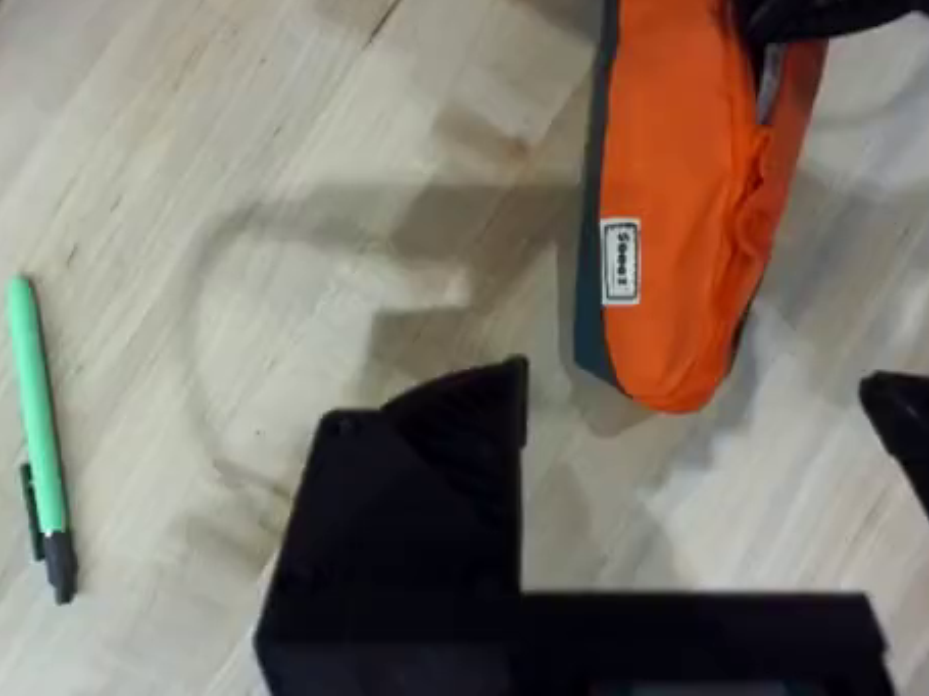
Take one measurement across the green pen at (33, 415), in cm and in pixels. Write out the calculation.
Real size ~ 14.3 cm
Opposite edges: (14, 279), (61, 602)
Size in the image = sqrt((61 - 14)**2 + (602 - 279)**2) = 326 px
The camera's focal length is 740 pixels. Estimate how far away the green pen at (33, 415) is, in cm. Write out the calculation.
Depth = focal length * real size / size in the image = 740 * 14.3 / 326 = 32.5 cm
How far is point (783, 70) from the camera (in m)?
0.279
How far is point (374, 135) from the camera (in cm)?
34.7
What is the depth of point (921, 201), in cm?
38.7
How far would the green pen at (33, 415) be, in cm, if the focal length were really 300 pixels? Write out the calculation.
Depth = focal length * real size / size in the image = 300 * 14.3 / 326 = 13.2 cm
